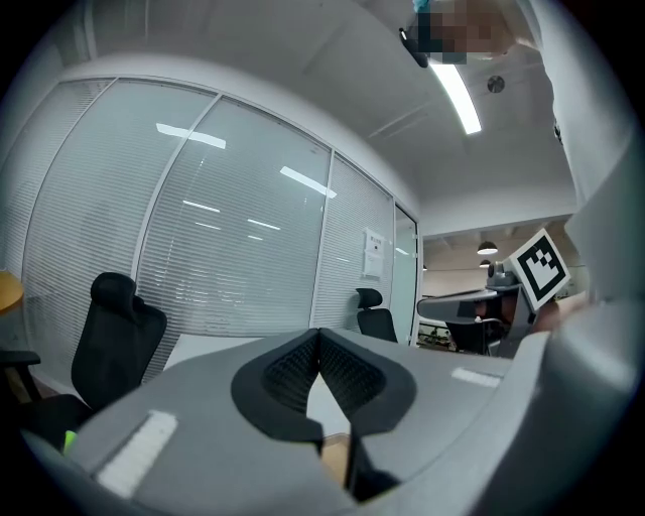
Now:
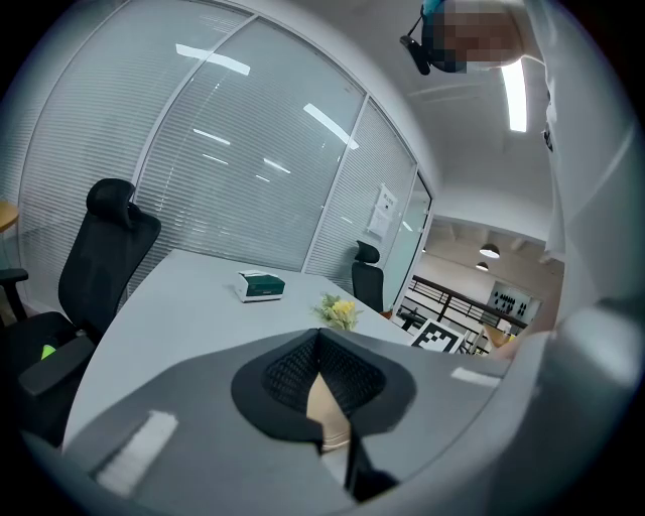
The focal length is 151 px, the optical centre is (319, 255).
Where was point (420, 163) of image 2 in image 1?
[396, 195]
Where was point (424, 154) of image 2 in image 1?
[397, 185]
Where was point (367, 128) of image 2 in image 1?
[339, 178]
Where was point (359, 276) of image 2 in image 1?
[366, 323]
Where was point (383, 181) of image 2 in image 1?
[366, 224]
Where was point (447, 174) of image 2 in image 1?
[424, 195]
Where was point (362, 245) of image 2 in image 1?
[362, 291]
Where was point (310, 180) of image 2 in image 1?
[299, 243]
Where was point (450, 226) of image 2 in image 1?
[442, 238]
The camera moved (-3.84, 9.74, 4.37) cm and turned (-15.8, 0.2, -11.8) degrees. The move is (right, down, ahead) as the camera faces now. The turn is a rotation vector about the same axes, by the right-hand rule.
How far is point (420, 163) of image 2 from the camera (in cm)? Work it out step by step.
Same point in image 1: (396, 195)
Lens distortion: too large to triangulate
Estimated depth ≈ 165.2 cm
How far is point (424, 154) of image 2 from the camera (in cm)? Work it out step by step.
Same point in image 1: (397, 185)
Lens distortion: too large to triangulate
Estimated depth ≈ 168.6 cm
